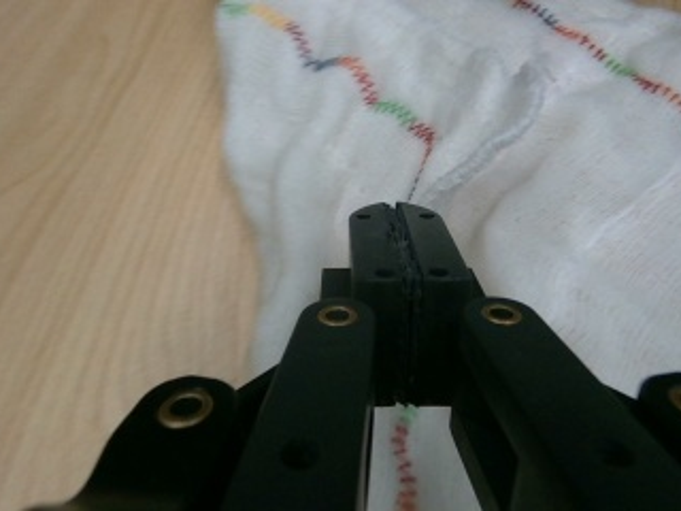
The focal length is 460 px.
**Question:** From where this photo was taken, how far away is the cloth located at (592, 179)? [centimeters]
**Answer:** 13.7 centimeters

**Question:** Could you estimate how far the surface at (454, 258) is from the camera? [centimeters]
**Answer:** 8.6 centimeters

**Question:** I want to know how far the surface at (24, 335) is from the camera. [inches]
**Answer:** 5.6 inches

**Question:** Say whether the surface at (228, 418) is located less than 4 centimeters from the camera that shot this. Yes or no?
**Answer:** No

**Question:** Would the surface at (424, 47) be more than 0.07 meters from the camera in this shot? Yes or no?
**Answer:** Yes

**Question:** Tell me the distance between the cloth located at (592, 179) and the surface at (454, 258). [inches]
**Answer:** 3.1 inches

